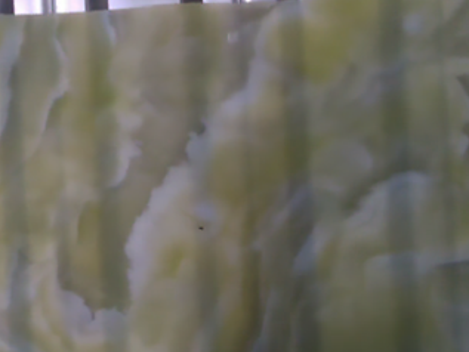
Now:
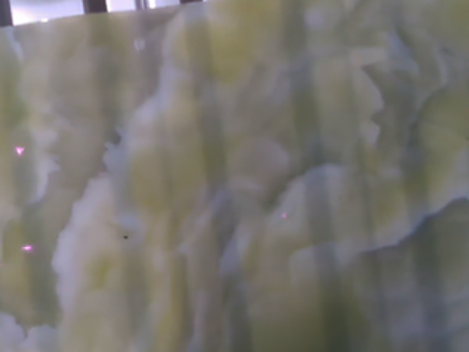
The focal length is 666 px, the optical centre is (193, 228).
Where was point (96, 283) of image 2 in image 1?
[168, 271]
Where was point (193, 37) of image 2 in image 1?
[286, 34]
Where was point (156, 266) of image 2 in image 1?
[229, 260]
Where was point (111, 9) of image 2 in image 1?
[207, 0]
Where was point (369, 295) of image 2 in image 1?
[444, 308]
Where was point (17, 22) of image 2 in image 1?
[112, 7]
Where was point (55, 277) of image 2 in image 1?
[127, 262]
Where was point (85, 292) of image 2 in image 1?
[155, 279]
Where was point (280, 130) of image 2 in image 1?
[366, 134]
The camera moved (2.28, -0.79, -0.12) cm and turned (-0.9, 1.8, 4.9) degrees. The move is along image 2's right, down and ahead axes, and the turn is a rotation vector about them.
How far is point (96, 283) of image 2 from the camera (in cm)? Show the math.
In image 1: (168, 271)
Lens distortion: small
Corrected for the turn = (168, 271) rotated by (0.9, -1.8, -4.9) degrees = (150, 263)
Disparity in x = 150 - 96 = 54 px
Pixels from centre = 150 - 193 = -43 px
Depth = (focal length · move right - pixels from centre · move ahead) / disparity = (666 · 2.28 - (-43) · (-0.12)) / 54 = (1518.48 - 5.16) / 54 = 1513.32 / 54 = 28.0 cm
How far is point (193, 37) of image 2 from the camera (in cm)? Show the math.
In image 1: (286, 34)
Lens distortion: small
Corrected for the turn = (286, 34) rotated by (0.9, -1.8, -4.9) degrees = (248, 17)
Disparity in x = 248 - 193 = 55 px
Pixels from centre = 248 - 193 = 55 px
Depth = (focal length · move right - pixels from centre · move ahead) / disparity = (666 · 2.28 - 55 · (-0.12)) / 55 = (1518.48 - (-6.6)) / 55 = 1525.08 / 55 = 27.7 cm
